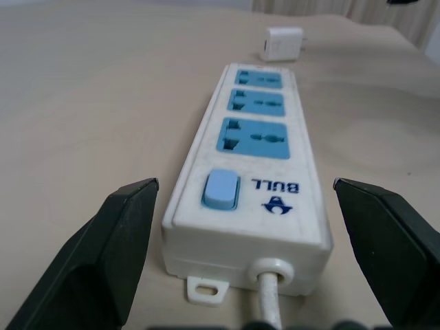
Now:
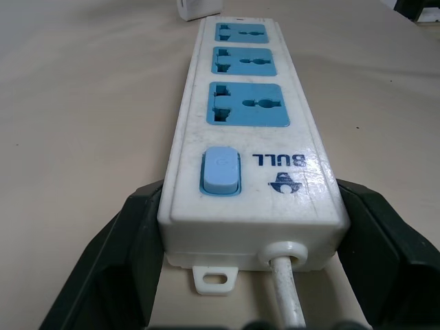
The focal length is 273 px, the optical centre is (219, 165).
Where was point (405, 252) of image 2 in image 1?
on the gripper
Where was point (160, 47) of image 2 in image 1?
hidden
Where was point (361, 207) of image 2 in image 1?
on the gripper
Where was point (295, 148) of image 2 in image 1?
moved
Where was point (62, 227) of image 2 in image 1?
hidden
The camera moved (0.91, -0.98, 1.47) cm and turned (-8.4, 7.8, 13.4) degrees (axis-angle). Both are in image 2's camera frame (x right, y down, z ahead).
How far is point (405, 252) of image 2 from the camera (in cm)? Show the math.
In image 1: it moves with the camera, so can't triangulate
Depth ≈ 5.9 cm
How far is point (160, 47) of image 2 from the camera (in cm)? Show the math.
In image 1: hidden, so can't triangulate
Depth ≈ 23.0 cm
